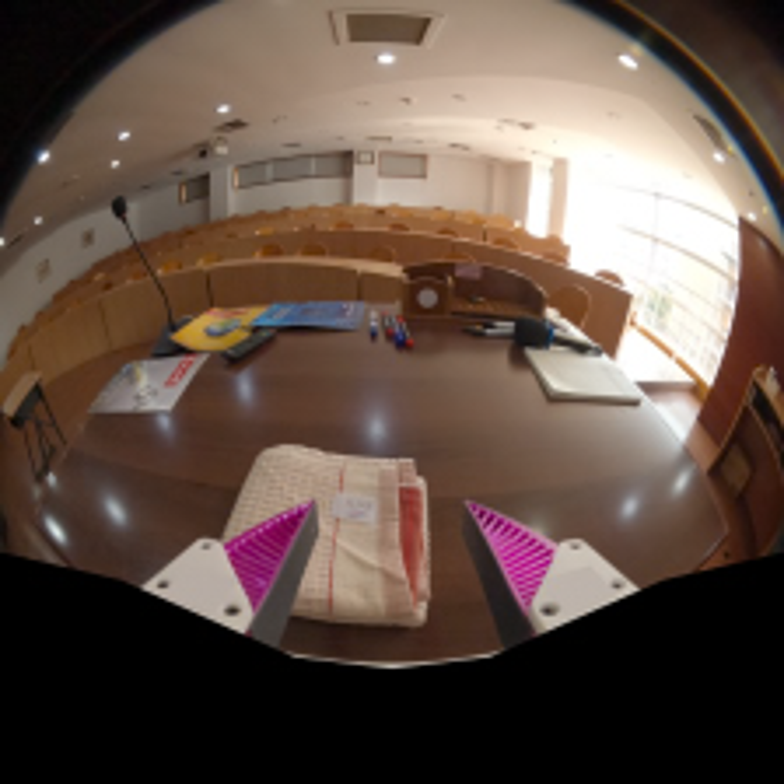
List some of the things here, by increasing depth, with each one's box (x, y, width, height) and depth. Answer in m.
- folded beige towel: [224, 444, 206, 182]; 0.240 m
- white notebook: [525, 346, 119, 60]; 0.564 m
- black microphone: [112, 196, 80, 161]; 0.598 m
- black remote control: [220, 329, 56, 31]; 0.636 m
- black microphone: [514, 318, 88, 36]; 0.664 m
- wooden desk clock: [402, 276, 53, 42]; 0.748 m
- wooden chair: [546, 284, 46, 45]; 1.908 m
- wooden chair: [368, 245, 28, 17]; 2.594 m
- wooden chair: [256, 242, 31, 17]; 3.074 m

